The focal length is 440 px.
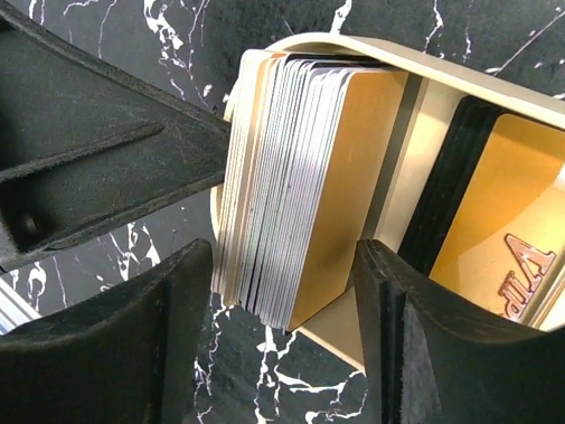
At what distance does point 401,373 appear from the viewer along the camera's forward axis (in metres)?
0.085

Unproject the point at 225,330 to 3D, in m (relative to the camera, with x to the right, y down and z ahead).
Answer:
(-0.032, 0.068, 0.256)

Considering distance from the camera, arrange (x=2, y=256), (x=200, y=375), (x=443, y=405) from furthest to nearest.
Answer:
1. (x=200, y=375)
2. (x=2, y=256)
3. (x=443, y=405)

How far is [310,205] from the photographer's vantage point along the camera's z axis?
0.123 metres

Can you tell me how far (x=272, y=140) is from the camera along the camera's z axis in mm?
123

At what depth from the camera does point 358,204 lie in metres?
0.143

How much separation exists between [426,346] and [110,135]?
0.349 ft

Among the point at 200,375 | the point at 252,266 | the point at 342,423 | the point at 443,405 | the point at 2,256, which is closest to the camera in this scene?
the point at 443,405

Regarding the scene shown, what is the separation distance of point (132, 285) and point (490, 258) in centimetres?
10.9

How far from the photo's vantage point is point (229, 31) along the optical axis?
0.631 feet

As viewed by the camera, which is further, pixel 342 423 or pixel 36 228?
pixel 342 423

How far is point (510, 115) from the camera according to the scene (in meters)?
0.125

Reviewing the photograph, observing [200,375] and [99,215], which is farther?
[200,375]

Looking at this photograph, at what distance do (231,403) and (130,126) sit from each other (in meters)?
0.201

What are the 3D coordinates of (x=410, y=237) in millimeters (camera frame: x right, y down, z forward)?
(46, 9, 158)

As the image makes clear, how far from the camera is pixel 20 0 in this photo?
0.269 meters

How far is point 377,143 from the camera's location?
135 mm

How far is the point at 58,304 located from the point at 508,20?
36.6 centimetres

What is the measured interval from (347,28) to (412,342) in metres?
0.126

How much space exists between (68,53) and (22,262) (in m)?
0.058

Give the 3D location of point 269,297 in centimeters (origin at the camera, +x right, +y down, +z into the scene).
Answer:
(-0.4, 2.7, 14.2)

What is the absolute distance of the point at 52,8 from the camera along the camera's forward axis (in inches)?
10.06
